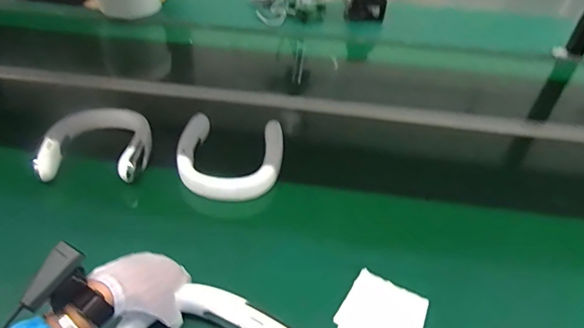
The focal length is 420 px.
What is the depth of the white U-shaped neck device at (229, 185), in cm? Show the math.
Endpoints: (176, 156), (282, 156)
Physical size ≈ 19.7 cm
Size in the image = 282 − 176 = 106 px
Distance from the camera = focal length × physical size / size in the image = 420 × 19.7 / 106 = 78.1 cm
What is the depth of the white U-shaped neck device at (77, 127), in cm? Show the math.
Endpoints: (38, 147), (151, 149)
Physical size ≈ 21.3 cm
Size in the image = √((151 − 38)² + (149 − 147)²) = 113 px
Distance from the camera = focal length × physical size / size in the image = 420 × 21.3 / 113 = 79.2 cm
